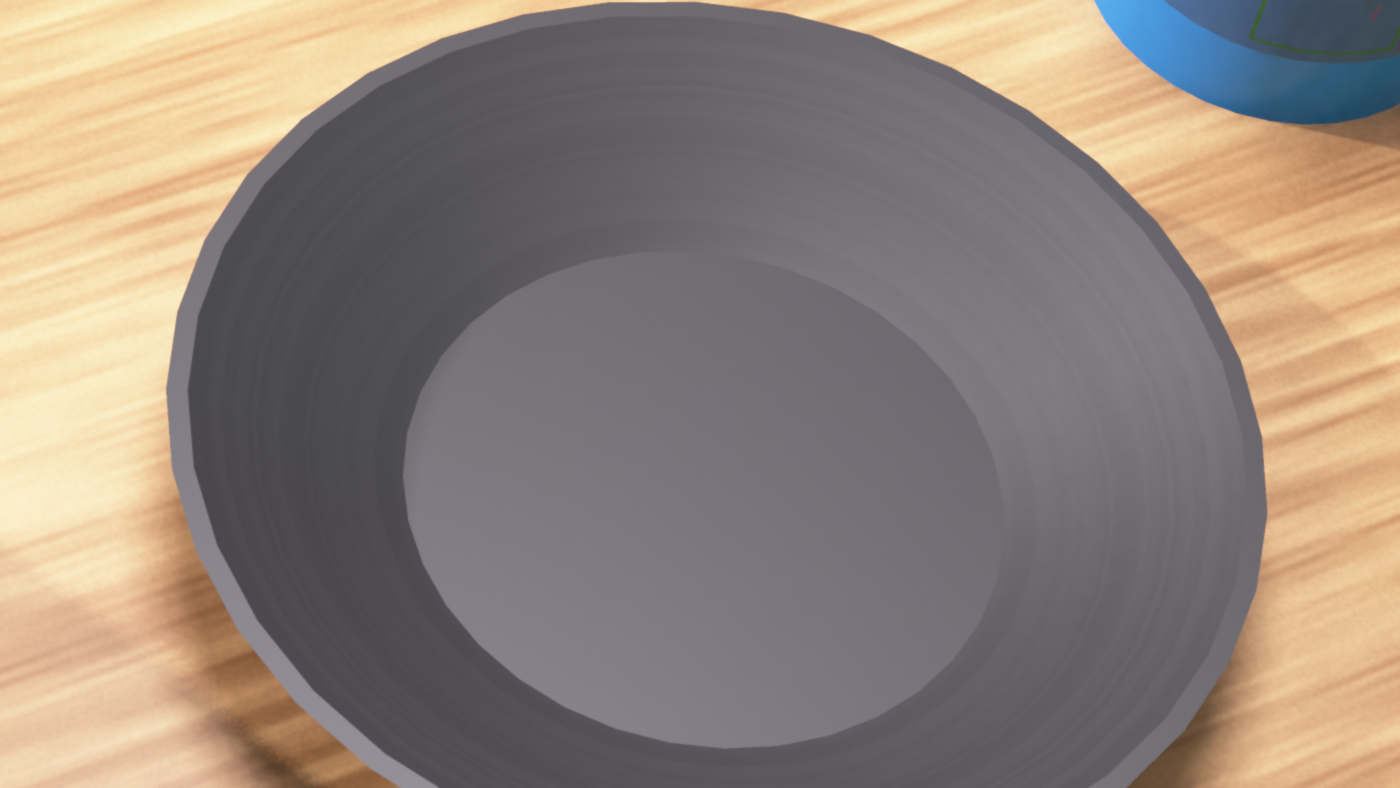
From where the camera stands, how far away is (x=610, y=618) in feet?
1.789

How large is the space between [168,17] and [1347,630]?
0.205m

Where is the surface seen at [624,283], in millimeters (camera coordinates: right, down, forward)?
(-11, -17, 582)

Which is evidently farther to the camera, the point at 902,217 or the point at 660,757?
the point at 902,217

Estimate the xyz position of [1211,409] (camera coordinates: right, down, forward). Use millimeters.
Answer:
(74, 2, 563)

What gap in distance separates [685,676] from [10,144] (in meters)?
0.136

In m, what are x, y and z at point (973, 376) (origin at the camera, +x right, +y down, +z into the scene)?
(0.041, -0.003, 0.579)

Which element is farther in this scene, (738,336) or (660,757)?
(738,336)

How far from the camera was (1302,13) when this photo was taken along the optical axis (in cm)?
60.7

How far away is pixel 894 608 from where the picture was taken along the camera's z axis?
55.3 centimetres

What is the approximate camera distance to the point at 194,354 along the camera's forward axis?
54.0 centimetres

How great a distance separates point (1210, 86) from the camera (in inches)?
24.59

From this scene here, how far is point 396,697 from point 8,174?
116 millimetres

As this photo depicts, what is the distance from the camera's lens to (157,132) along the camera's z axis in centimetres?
59.1

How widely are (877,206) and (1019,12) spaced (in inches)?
2.40

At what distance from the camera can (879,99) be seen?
0.592 meters

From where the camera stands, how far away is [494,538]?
1.806 feet

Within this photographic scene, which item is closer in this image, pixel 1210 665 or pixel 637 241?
pixel 1210 665

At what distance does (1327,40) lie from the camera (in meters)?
0.611

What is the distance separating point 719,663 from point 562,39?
0.104 m

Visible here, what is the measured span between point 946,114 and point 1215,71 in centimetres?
5.6
